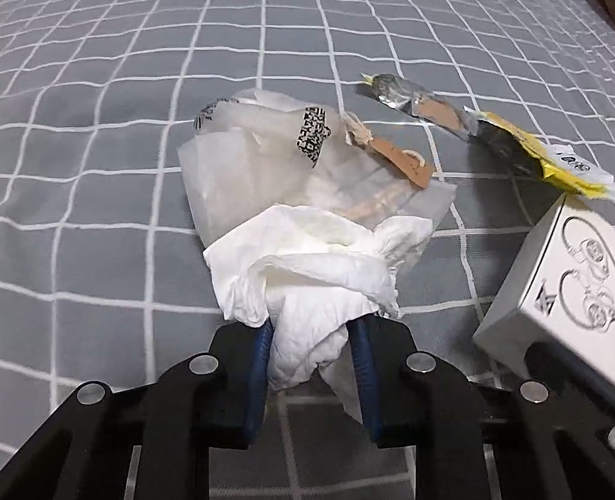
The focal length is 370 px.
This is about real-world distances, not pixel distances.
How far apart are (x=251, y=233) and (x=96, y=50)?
22.9 cm

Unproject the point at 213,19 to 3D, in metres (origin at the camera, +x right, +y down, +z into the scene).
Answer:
(-0.076, -0.181, 0.248)

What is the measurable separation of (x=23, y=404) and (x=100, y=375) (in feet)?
0.14

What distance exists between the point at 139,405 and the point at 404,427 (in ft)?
0.19

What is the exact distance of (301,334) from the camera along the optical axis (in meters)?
0.10

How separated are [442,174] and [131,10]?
0.29 metres

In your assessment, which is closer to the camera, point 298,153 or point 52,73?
point 298,153

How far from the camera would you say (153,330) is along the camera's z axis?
0.14 meters

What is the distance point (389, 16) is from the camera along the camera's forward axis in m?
0.28

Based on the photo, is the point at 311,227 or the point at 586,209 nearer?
the point at 311,227

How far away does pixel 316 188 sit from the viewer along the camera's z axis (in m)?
0.12

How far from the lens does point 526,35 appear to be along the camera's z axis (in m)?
0.31

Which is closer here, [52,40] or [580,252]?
[580,252]

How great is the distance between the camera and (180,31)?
236 mm

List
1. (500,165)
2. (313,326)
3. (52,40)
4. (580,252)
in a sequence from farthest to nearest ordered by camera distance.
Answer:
(52,40)
(500,165)
(580,252)
(313,326)

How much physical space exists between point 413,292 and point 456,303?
2.2 cm

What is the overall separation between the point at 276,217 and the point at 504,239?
13.3 centimetres

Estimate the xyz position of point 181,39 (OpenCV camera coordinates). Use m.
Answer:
(-0.093, -0.151, 0.230)

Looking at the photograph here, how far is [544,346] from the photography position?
110 mm

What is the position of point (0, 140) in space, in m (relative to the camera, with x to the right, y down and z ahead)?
(-0.197, -0.063, 0.171)

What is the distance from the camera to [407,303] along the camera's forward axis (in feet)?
0.53

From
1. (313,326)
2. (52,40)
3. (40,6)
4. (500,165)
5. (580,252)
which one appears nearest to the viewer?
(313,326)

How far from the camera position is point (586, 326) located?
0.10 metres
